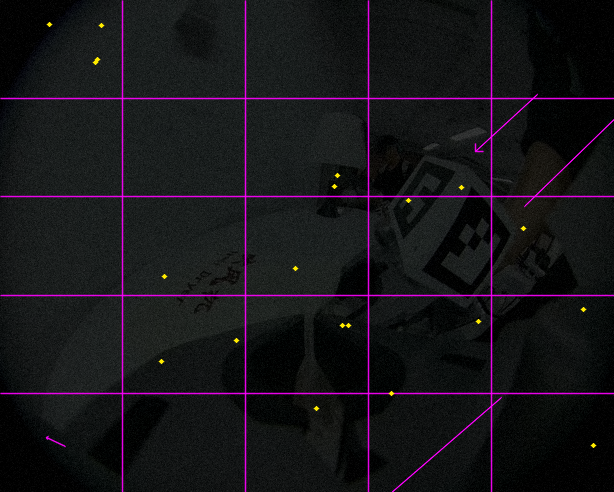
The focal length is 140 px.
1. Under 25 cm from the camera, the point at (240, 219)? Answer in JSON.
{"answer": false}
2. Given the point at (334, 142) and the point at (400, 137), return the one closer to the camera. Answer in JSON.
{"answer": "point at (334, 142)"}
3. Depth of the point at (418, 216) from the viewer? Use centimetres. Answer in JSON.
{"answer_cm": 7.4}
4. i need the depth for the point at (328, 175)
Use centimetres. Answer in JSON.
{"answer_cm": 104.7}
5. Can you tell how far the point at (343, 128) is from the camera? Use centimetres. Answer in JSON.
{"answer_cm": 35.7}
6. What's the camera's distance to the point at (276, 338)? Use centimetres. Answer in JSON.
{"answer_cm": 7.1}
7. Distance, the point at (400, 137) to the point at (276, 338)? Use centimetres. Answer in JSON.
{"answer_cm": 612.5}
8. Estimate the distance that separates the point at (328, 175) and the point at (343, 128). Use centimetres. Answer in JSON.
{"answer_cm": 71.9}
